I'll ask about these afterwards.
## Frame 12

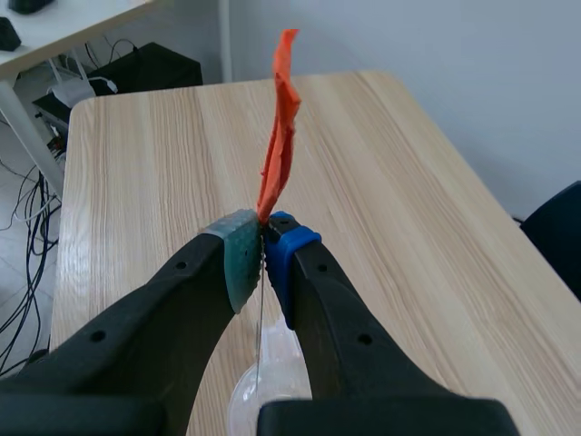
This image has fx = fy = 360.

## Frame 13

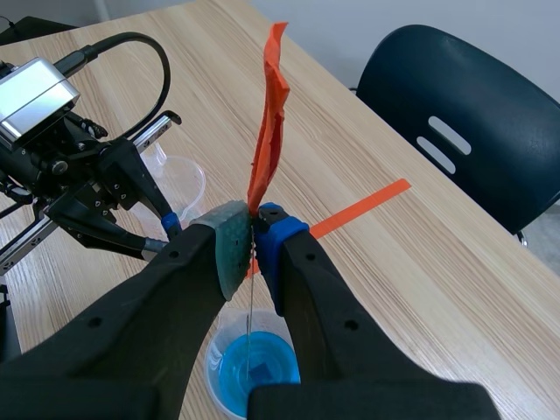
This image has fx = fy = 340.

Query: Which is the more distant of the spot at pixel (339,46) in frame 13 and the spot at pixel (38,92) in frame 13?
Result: The spot at pixel (339,46) in frame 13
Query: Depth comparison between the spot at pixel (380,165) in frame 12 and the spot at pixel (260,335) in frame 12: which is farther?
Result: The spot at pixel (380,165) in frame 12
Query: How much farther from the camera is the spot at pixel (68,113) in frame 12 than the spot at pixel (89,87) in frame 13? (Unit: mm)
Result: 382mm
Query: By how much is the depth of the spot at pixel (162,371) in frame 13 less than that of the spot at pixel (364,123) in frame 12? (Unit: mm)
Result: 547mm
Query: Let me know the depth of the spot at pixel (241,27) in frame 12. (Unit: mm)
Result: 1180mm
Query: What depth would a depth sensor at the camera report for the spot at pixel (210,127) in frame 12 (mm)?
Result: 586mm
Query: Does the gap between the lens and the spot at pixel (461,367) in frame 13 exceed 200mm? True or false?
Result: True
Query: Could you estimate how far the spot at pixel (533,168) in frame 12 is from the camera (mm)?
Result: 822mm
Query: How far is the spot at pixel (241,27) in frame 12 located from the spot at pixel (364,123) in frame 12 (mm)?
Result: 789mm
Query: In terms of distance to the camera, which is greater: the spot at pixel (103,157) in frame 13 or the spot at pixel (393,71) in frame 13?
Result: The spot at pixel (393,71) in frame 13
